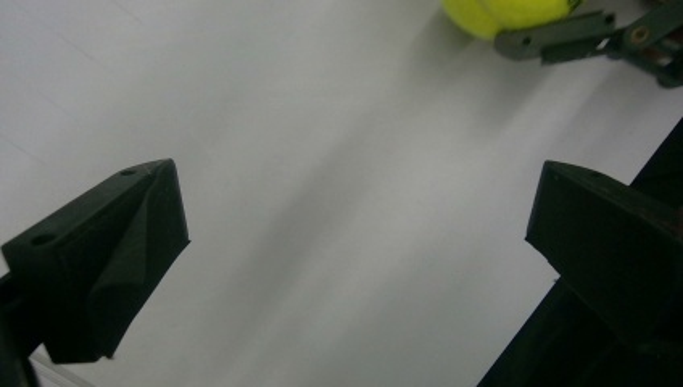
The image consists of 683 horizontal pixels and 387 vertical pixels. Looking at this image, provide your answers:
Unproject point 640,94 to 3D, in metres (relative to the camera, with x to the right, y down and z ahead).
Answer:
(0.180, -0.059, 0.207)

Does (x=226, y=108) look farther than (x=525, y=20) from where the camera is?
Yes

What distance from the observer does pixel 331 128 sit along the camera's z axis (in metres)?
0.193

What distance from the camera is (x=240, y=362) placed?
0.653ft

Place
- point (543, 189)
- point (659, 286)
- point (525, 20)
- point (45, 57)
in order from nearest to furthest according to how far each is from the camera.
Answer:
point (659, 286) → point (543, 189) → point (525, 20) → point (45, 57)

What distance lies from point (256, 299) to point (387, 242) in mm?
81

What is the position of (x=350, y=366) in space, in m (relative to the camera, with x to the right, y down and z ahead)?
(0.006, 0.103, 0.205)

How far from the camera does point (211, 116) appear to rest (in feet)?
0.614

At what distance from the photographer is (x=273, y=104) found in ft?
0.622

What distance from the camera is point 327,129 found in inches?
7.61

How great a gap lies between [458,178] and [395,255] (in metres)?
0.058

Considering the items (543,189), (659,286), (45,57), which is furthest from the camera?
(45,57)

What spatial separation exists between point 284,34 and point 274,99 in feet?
0.114

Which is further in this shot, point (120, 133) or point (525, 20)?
point (120, 133)

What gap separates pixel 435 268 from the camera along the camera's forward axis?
0.205 metres

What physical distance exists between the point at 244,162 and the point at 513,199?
15.7 centimetres

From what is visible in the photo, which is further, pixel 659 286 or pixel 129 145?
pixel 129 145

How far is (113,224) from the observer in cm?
6.3

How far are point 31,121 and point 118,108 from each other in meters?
0.044

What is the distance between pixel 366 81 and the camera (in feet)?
0.633

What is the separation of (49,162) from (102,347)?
0.556 feet

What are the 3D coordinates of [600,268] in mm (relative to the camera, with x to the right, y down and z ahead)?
(54, 16, 71)

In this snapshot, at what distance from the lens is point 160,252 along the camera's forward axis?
0.260 feet
